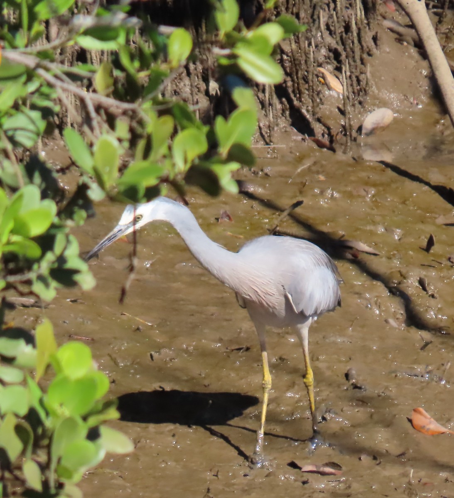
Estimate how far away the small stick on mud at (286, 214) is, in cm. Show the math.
Edges: (302, 200), (269, 234)
Physical span ≈ 8.2 cm
Apparent span = sqrt((302 - 269)^2 + (234 - 200)^2) = 47 px
Focal length ≈ 11310 px
Depth = focal length * physical span / apparent span = 11310 * 8.2 / 47 = 1973.2 cm
